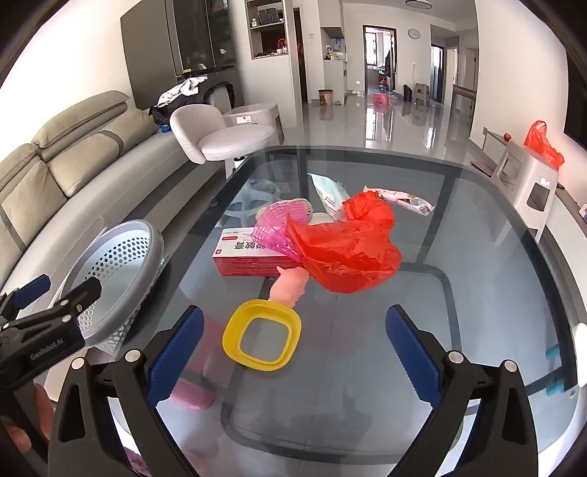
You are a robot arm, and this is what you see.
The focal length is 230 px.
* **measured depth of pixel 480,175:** 441 millimetres.
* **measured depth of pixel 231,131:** 838 millimetres.
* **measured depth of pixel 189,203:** 1123 millimetres.
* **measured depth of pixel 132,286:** 234 millimetres.
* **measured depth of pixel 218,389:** 184 millimetres.
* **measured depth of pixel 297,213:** 237 millimetres.
